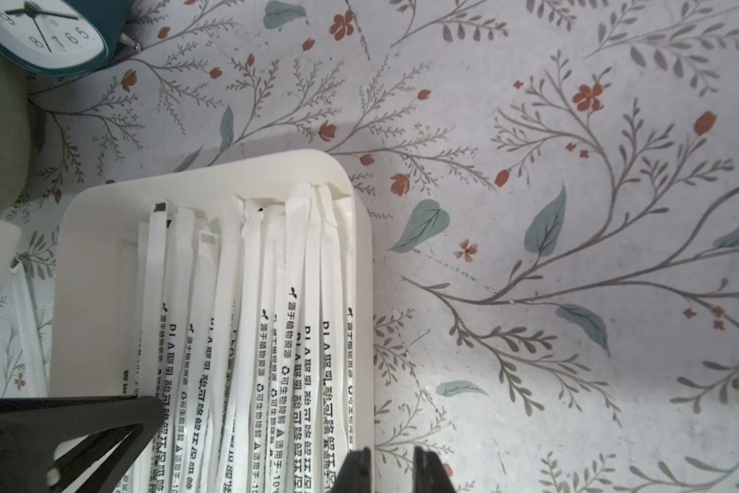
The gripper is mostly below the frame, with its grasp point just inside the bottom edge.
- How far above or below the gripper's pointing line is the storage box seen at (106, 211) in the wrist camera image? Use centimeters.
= up 3.2
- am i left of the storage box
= no
